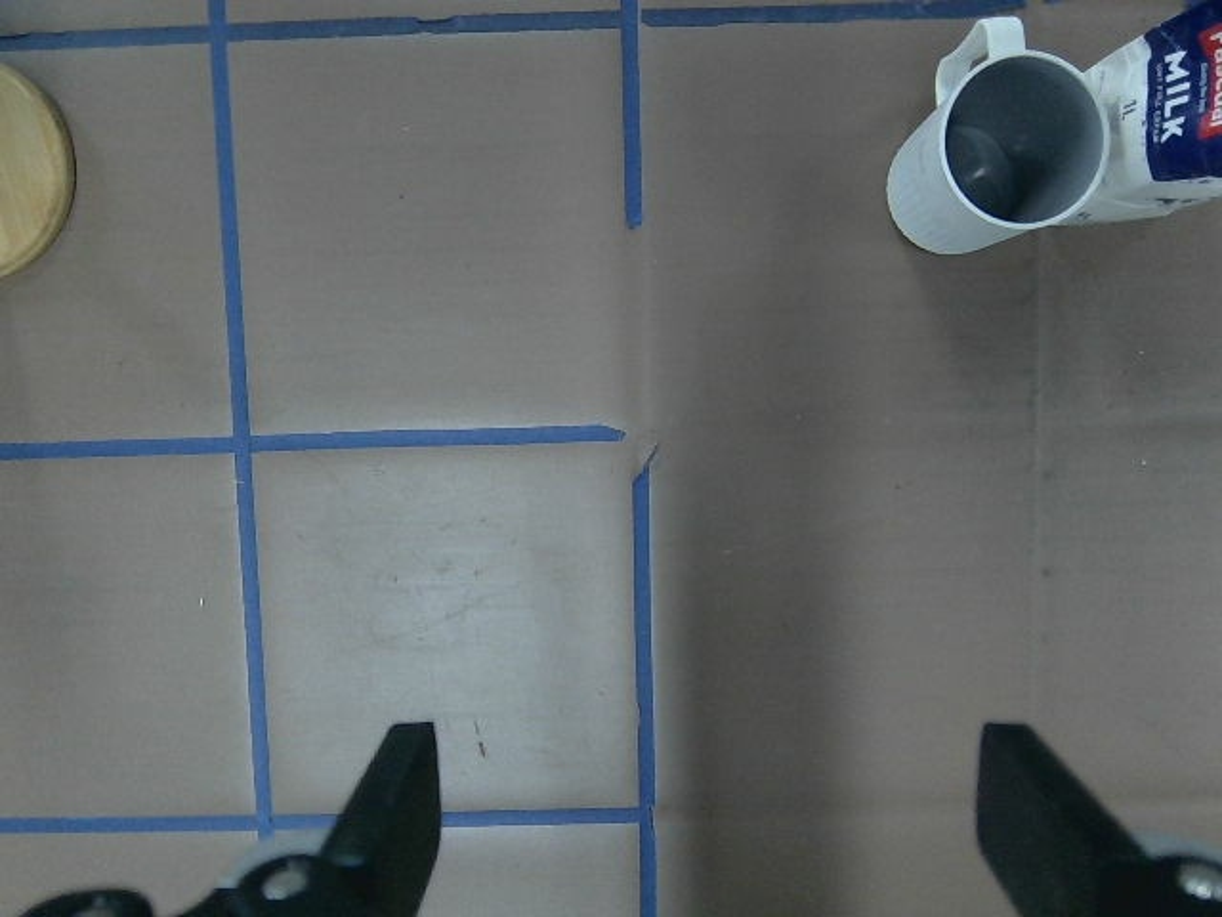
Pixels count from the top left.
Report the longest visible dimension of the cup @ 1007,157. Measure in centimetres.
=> About 11.8 centimetres.
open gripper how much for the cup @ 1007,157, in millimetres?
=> I'd estimate 83 millimetres.
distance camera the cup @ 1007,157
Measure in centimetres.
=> The depth is 50.3 centimetres.
